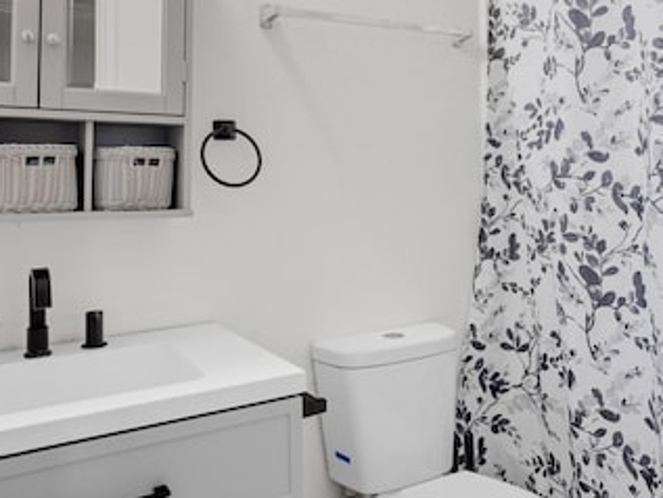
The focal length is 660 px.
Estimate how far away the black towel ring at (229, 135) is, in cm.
163.6
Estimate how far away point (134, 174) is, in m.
1.440
